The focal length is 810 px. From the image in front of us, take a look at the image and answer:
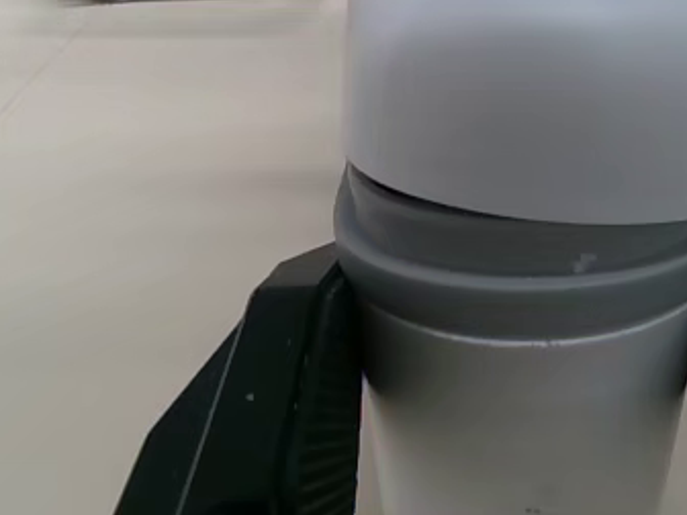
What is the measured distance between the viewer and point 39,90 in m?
0.31

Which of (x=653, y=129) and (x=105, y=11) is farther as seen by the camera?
(x=105, y=11)

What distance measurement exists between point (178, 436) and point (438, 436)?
0.03 meters

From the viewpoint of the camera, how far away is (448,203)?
7.3 centimetres

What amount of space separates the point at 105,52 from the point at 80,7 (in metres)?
0.06

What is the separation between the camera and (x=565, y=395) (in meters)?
0.08

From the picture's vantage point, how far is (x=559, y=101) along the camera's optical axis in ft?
0.22

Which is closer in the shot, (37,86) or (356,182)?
(356,182)

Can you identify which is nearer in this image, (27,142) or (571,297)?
(571,297)

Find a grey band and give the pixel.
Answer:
(520, 281)

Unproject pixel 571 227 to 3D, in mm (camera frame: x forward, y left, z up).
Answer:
(71, -21, 3)

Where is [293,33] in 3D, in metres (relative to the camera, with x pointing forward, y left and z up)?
(0.322, 0.020, 0.089)

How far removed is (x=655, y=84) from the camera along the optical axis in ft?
0.21

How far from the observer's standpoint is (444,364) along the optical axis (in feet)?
0.26

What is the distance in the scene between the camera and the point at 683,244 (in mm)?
74

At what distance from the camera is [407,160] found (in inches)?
2.88

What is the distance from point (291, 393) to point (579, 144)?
0.107 ft
